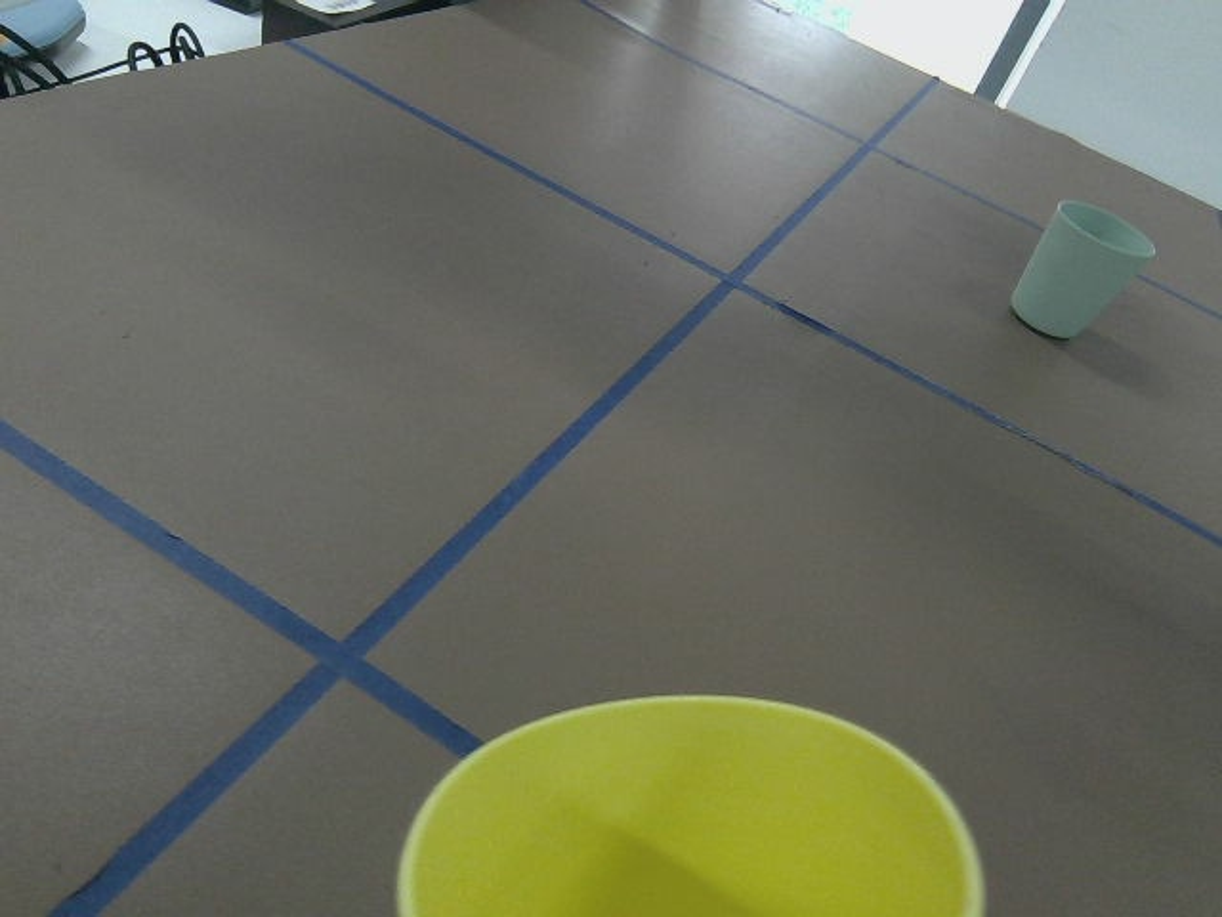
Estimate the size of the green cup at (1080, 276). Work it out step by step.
Physical span ≈ 10.1 cm
Edges: (1049, 335), (1114, 214)
Span in pixels = √((1114 - 1049)² + (335 - 214)²) = 137 px
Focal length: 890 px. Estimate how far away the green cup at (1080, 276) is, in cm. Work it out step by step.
Depth = focal length × physical span / span in pixels = 890 × 10.1 / 137 = 65.6 cm
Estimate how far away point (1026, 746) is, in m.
0.380
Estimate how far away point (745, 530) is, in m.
0.428
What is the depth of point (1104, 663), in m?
0.431
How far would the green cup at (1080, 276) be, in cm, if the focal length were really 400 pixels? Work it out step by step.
Depth = focal length × physical span / span in pixels = 400 × 10.1 / 137 = 29.5 cm
